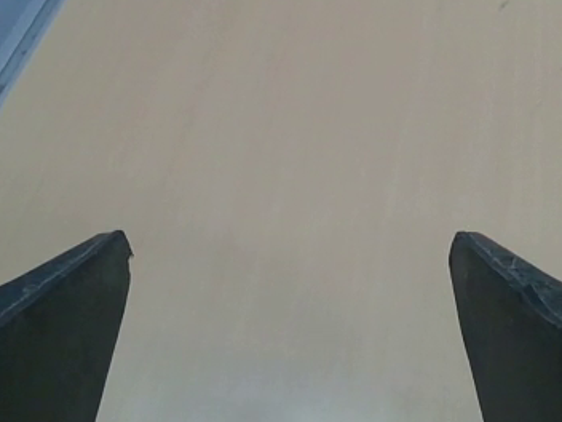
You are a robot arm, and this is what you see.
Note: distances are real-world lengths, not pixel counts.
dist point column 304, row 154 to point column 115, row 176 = 4 inches
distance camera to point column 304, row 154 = 12 inches
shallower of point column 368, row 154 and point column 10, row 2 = point column 368, row 154
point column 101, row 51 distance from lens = 14 inches
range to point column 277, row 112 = 13 inches
